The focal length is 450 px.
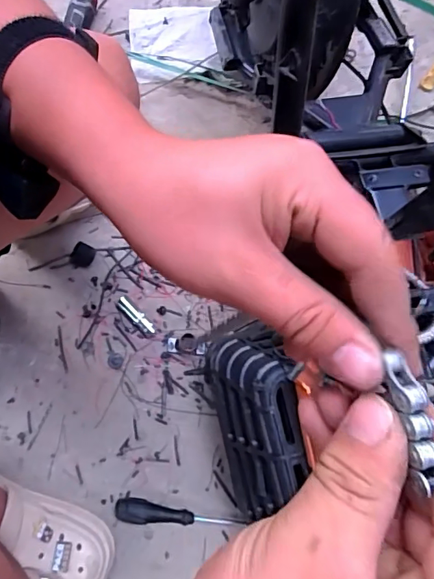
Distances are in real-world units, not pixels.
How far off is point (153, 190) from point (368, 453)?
11.8cm

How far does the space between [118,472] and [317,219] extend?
0.694 meters

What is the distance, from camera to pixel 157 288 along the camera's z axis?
80.2cm

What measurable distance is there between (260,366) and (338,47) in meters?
0.420

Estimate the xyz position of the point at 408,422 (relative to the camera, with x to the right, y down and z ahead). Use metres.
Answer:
(0.059, 0.040, 0.177)

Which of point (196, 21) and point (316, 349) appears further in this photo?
point (196, 21)

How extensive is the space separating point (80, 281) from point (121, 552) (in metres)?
0.410

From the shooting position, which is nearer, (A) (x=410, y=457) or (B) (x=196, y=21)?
(A) (x=410, y=457)

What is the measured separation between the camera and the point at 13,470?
737mm

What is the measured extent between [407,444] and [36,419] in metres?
0.694

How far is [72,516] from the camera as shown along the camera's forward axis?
0.720 m

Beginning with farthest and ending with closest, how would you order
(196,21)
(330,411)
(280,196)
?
(196,21)
(330,411)
(280,196)

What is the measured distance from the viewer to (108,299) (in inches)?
30.73

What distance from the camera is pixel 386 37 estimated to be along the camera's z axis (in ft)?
2.045

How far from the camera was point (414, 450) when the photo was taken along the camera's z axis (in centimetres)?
17.6

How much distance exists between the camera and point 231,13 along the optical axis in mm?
610

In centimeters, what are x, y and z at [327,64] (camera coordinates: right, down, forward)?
(14.4, -30.6, 59.7)

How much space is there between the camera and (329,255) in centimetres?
17.9

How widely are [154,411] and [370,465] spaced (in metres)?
0.642

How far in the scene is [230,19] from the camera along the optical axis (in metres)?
0.619

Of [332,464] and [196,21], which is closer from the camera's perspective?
[332,464]

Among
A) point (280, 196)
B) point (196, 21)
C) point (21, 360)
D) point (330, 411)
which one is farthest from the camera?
point (196, 21)

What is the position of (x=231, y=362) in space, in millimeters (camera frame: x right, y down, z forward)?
(8, 89, 664)
